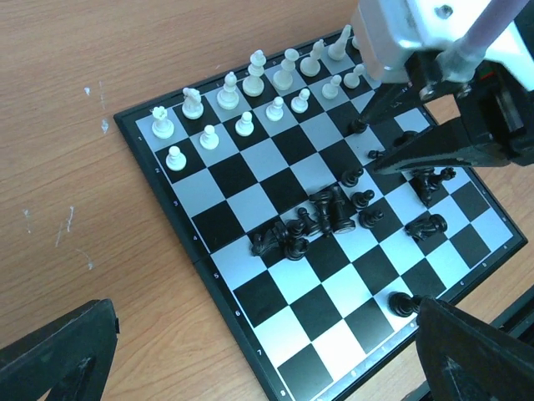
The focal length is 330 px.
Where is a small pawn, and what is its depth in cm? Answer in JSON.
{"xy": [330, 89], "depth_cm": 30.7}
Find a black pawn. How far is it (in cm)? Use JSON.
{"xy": [360, 200], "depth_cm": 27.9}
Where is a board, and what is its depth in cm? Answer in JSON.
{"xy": [310, 321], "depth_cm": 24.7}
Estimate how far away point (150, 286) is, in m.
0.249
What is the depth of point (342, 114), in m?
0.312
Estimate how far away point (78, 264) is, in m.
0.244
